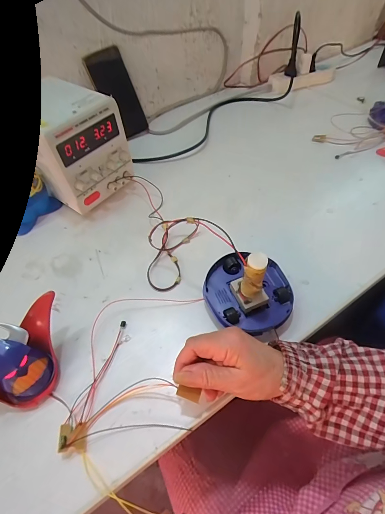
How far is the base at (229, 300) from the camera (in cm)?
37.6
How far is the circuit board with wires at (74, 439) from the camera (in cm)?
29.6
